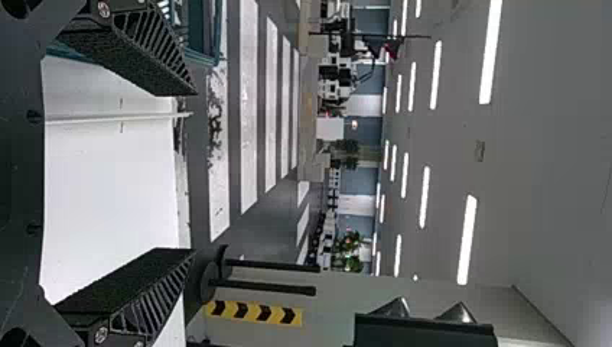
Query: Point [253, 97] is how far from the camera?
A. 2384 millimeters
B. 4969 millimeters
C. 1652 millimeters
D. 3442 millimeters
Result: D
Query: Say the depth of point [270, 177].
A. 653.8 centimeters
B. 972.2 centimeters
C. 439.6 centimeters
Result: C
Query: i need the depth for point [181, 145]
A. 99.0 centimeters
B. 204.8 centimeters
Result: B
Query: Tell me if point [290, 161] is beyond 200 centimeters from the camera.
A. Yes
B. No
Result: A
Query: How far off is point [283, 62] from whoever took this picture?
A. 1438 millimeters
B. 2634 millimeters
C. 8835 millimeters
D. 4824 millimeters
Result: D
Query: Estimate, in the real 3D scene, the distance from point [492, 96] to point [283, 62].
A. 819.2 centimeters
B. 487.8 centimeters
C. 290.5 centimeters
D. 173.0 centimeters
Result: C
